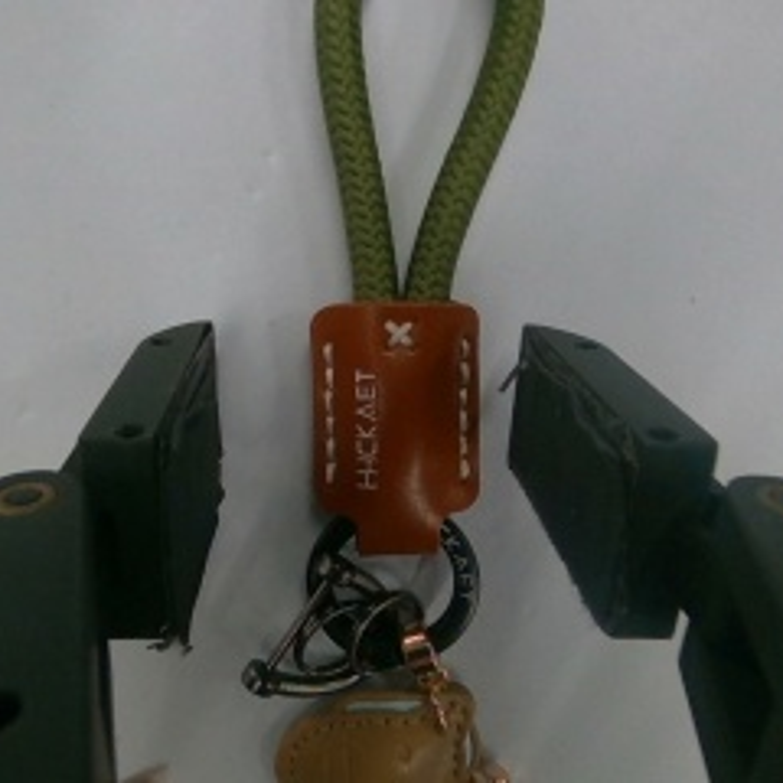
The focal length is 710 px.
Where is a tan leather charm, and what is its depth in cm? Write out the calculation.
Position in the image: (396, 464)
Opposite edges: (396, 305), (396, 552)
Apparent size = 552 - 305 = 247 px
Real size ≈ 3.9 cm
Depth = focal length · real size / apparent size = 710 · 3.9 / 247 = 11.2 cm
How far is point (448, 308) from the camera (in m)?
0.11
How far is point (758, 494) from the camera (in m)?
0.07
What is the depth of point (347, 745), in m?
0.12
